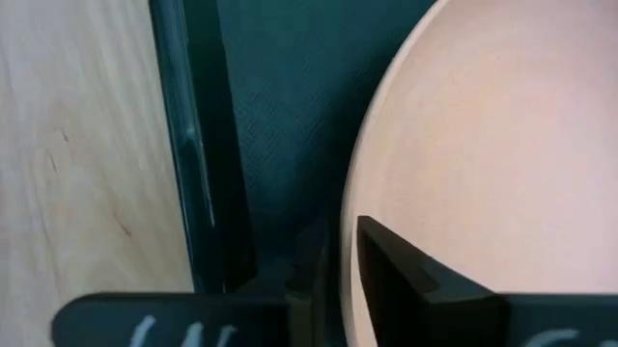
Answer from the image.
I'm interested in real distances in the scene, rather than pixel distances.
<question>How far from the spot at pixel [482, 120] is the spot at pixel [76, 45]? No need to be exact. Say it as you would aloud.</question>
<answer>Six inches</answer>
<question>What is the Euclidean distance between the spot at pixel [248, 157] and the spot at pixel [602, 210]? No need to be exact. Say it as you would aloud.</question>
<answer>Seven inches</answer>
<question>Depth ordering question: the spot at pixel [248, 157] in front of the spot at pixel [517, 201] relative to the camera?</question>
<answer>Yes</answer>
